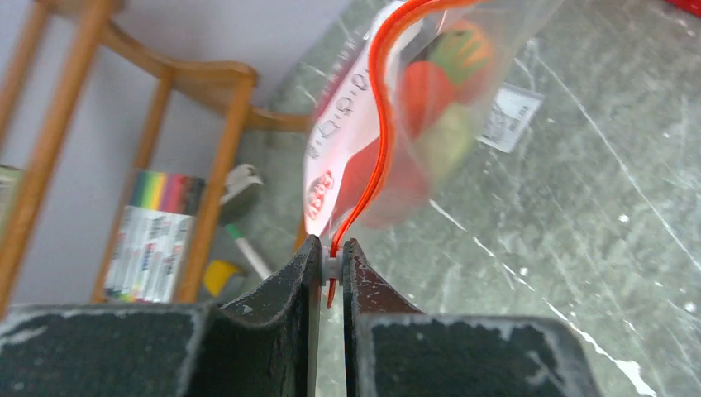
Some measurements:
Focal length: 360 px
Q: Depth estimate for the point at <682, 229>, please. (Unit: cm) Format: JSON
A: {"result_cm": 34.5}
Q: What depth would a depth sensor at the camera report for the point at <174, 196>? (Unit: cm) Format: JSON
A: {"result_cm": 37.7}
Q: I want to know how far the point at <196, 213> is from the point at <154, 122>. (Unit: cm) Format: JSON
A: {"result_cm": 14.4}
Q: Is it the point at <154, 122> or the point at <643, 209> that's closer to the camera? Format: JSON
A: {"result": "point at <643, 209>"}
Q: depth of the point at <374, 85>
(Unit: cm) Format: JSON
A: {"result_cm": 15.9}
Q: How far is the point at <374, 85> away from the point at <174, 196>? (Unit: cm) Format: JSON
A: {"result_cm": 29.7}
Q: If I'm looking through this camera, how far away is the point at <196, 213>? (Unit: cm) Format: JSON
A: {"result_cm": 37.1}
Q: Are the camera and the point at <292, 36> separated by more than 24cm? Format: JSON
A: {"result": true}
